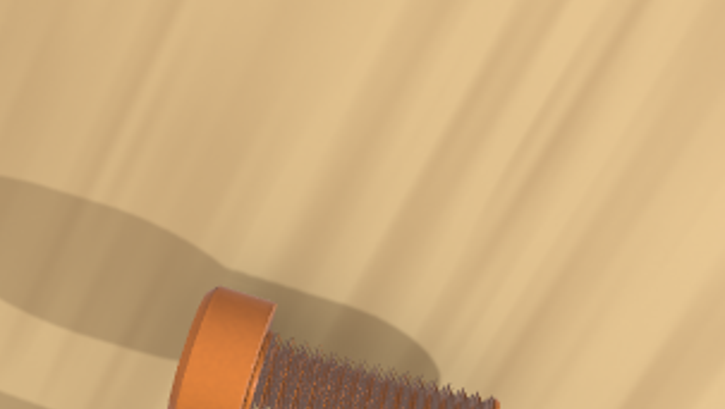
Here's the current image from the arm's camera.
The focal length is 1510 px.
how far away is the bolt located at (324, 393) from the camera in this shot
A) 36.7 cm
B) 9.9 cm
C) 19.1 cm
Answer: C
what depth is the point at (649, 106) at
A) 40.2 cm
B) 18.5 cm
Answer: B
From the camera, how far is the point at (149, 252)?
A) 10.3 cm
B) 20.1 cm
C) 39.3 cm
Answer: B
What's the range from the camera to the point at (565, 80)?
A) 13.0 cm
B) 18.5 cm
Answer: B
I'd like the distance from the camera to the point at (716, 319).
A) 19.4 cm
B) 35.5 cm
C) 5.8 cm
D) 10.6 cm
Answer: A
